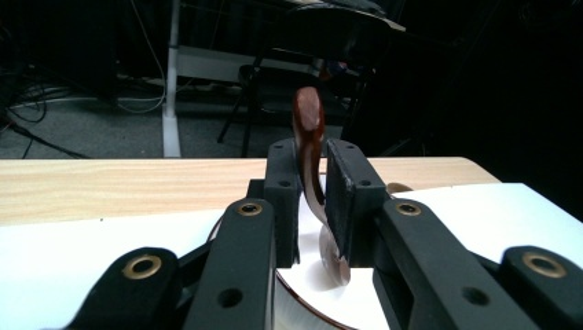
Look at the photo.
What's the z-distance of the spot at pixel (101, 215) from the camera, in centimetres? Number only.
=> 25
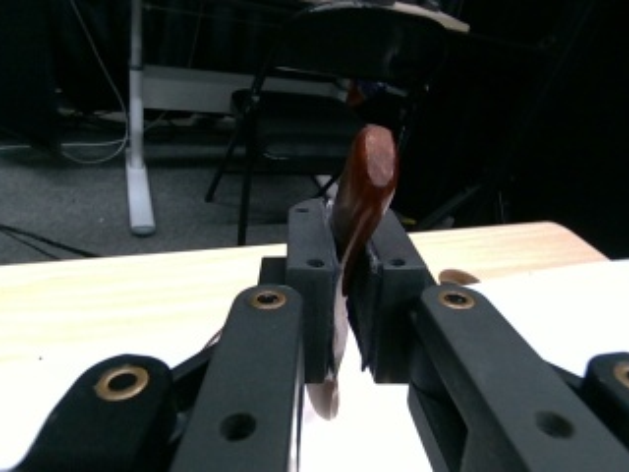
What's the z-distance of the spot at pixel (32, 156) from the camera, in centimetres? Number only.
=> 150
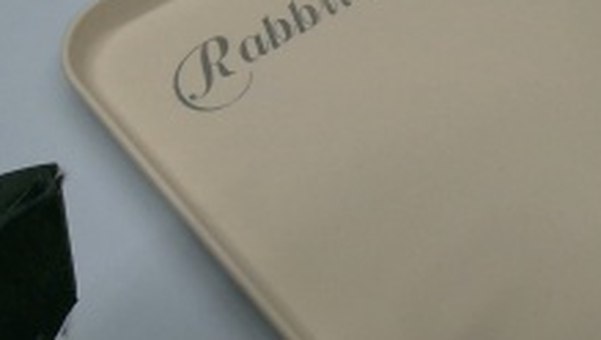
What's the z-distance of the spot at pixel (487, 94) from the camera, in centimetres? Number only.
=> 22
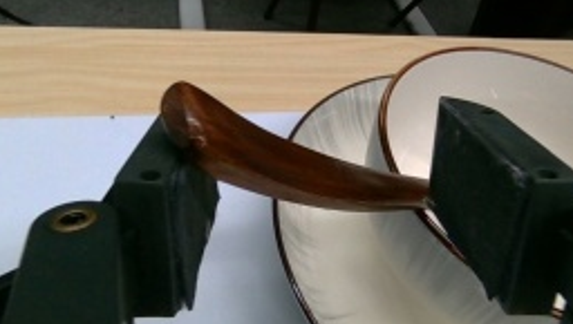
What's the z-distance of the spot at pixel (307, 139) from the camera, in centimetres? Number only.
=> 21
